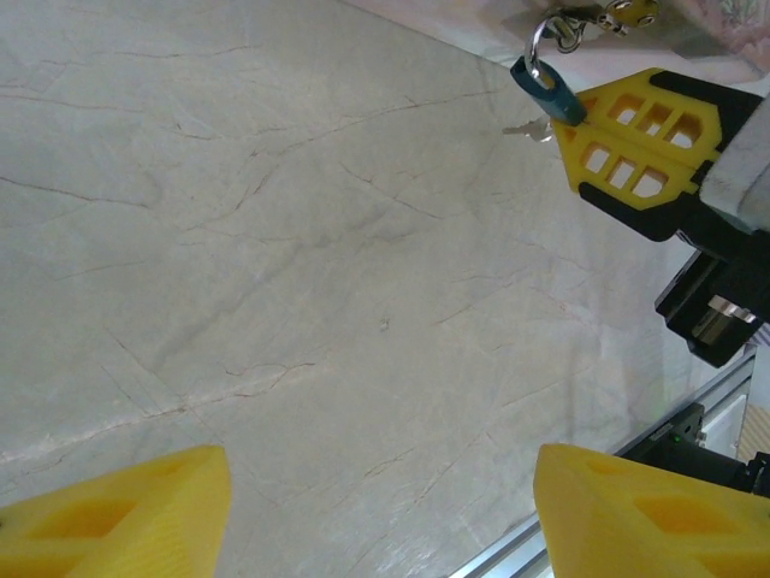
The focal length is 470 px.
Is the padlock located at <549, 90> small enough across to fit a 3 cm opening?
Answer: yes
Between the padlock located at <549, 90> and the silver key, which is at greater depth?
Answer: silver key
